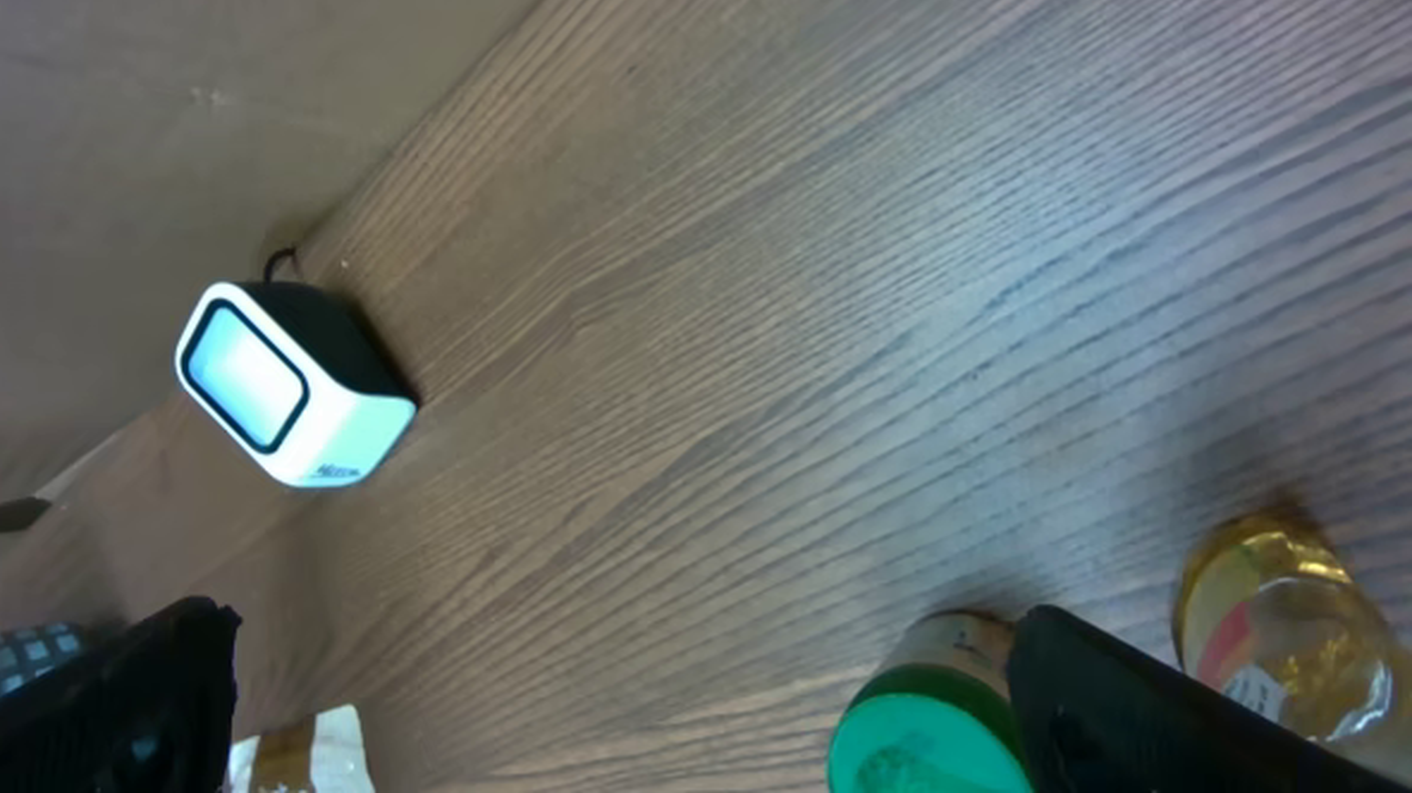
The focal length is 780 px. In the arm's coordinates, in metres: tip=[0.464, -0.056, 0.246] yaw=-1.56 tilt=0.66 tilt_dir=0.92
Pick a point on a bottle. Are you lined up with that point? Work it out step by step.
Bottle: pixel (1286, 646)
Spot straight below the gripper: (975, 428)
Offset right in the picture ≈ 0.088 m
Offset up in the picture ≈ -0.042 m
Picture right, in the arm's axes = (cos(yaw), sin(yaw)) = (cos(-1.56), sin(-1.56)) = (0.011, -1.000)
Picture up, in the arm's axes = (-sin(yaw), cos(yaw)) = (1.000, 0.011)
Move = offset right × picture right + offset up × picture up = 0.088 × (0.011, -1.000) + (-0.042) × (1.000, 0.011) = (-0.041, -0.088) m
New position = tip + move = (0.464, -0.056) + (-0.041, -0.088) = (0.423, -0.144) m
Distance to move = √((-0.041)² + (-0.088)²) = 0.097 m
Lined up (within 0.02 m)? 0.097 ≥ 0.02, so no
